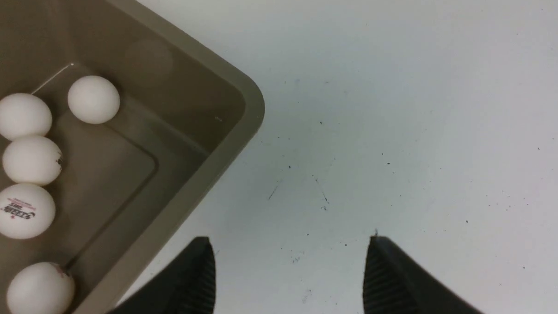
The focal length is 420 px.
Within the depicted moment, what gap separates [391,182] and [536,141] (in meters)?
0.188

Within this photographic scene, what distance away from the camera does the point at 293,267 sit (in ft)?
1.147

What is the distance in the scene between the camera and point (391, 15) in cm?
51.2

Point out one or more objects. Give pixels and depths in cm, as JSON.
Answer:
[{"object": "bin", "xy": [255, 115], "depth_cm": 30.3}, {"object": "table", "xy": [400, 129], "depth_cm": 43.6}]

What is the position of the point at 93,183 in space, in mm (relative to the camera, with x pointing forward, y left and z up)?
(349, 154, -22)

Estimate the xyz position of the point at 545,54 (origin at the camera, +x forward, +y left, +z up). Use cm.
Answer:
(53.0, -33.8, 13.0)

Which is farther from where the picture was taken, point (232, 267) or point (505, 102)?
point (505, 102)

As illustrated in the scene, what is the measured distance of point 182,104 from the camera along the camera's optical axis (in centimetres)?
35.9

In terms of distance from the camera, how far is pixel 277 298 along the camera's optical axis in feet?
1.103

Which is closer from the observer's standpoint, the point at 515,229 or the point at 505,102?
the point at 515,229

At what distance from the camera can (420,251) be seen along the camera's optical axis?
37.7 centimetres

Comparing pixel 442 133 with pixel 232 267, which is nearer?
pixel 232 267

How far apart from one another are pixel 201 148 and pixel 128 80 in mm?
88

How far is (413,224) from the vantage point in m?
0.389

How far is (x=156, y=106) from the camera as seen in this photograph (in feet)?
1.251

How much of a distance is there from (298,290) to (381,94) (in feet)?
0.755

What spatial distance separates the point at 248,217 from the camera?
36.3 cm

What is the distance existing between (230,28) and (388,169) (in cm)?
22.6
